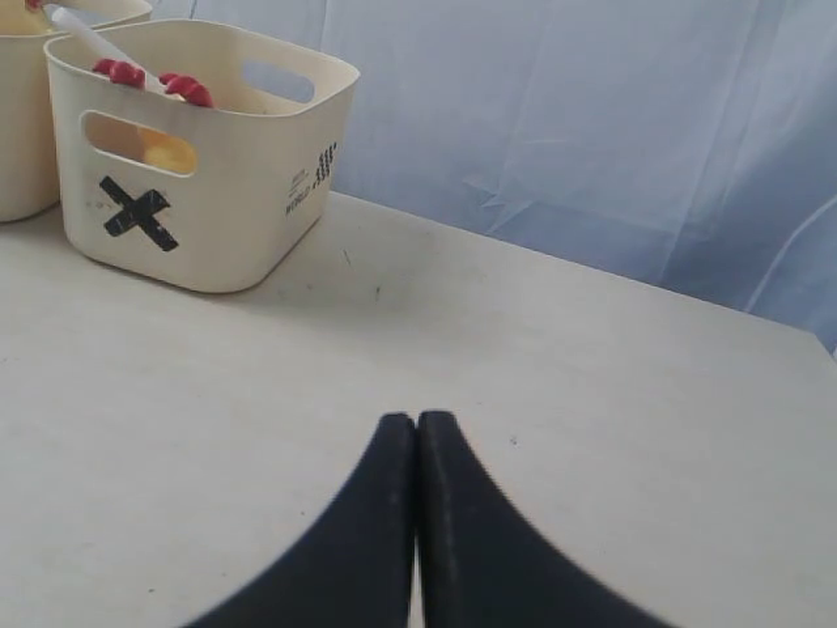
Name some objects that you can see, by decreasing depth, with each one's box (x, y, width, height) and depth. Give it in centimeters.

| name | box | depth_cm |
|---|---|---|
| yellow object | [139, 128, 58, 47] | 47.2 |
| white tube | [51, 8, 114, 88] | 44.5 |
| beige storage bin | [46, 20, 312, 273] | 43.9 |
| red object | [93, 59, 121, 48] | 38.0 |

